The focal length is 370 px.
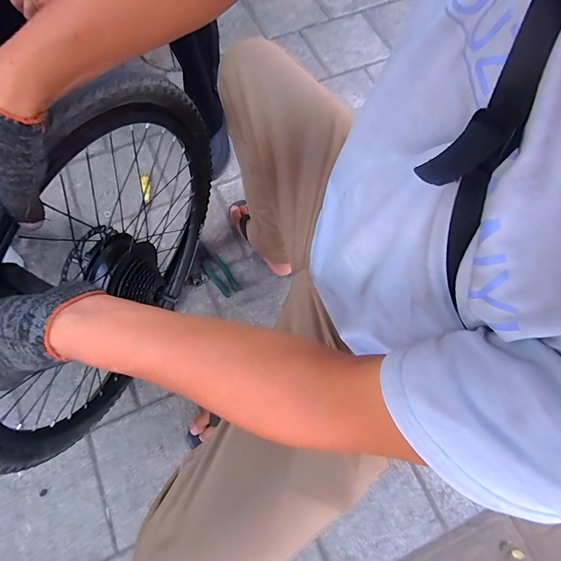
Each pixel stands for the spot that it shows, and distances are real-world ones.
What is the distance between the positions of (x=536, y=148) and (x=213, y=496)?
1.336ft

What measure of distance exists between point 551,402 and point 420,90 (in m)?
0.221

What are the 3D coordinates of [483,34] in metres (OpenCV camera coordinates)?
(0.110, -0.133, 0.201)

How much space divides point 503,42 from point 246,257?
84.3cm

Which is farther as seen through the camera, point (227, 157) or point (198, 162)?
point (227, 157)

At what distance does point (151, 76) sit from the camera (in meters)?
0.500

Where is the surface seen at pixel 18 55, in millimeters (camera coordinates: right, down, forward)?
(-199, -170, 280)

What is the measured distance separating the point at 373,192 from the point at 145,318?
0.235 m

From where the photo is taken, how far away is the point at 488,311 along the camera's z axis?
0.186 metres

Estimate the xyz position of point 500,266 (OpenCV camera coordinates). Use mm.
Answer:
(103, -6, 174)

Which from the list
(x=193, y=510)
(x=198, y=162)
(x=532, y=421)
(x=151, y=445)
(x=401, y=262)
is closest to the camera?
(x=532, y=421)

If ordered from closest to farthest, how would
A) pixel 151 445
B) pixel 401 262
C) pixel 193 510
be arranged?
1. pixel 401 262
2. pixel 193 510
3. pixel 151 445

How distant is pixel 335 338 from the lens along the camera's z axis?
0.464m

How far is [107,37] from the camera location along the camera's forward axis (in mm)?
307

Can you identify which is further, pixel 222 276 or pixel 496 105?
pixel 222 276

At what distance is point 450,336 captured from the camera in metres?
0.221

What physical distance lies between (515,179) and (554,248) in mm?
34

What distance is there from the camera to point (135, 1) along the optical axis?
0.303 meters

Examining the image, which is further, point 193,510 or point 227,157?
point 227,157

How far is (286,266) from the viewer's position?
2.944 ft

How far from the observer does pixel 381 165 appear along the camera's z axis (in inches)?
13.12

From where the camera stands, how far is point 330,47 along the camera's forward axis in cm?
128.6

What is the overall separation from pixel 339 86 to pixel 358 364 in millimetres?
1179
